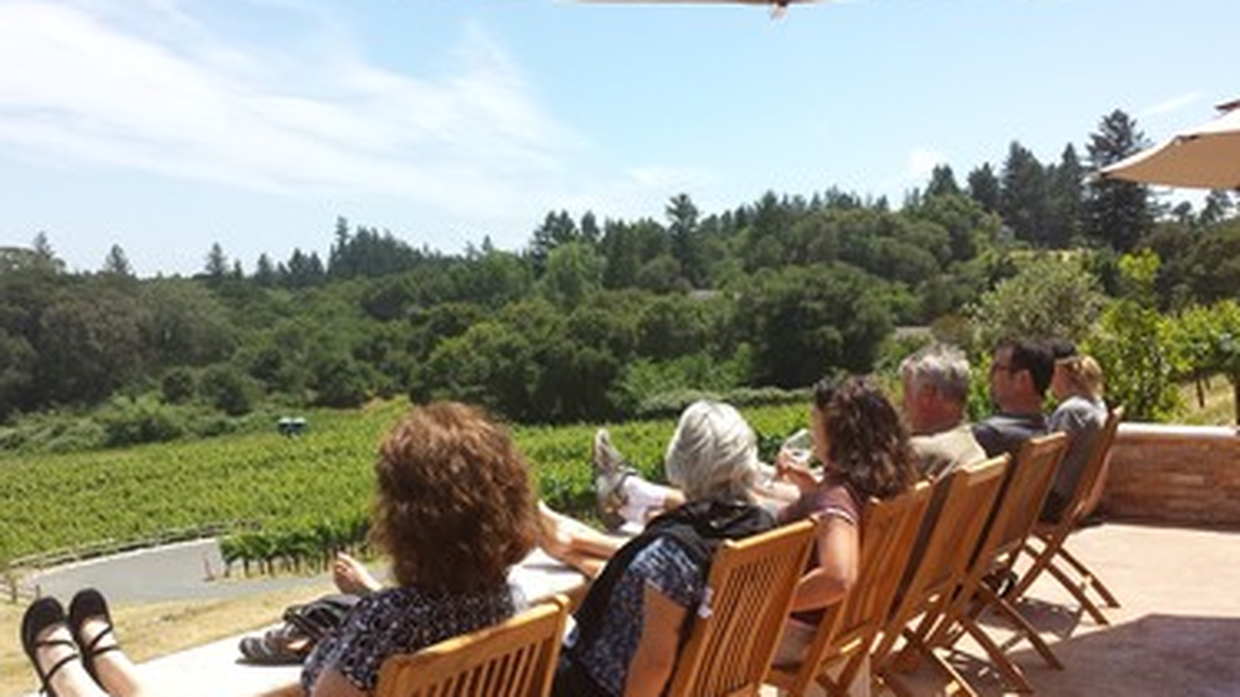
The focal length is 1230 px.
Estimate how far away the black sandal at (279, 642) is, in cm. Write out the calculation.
Endpoints: (237, 647), (312, 644)
True size: about 15.8 cm
Apparent size = sqrt((312 - 237)^2 + (647 - 644)^2) = 75 px
Depth = focal length * true size / apparent size = 1230 * 15.8 / 75 = 259.1 cm
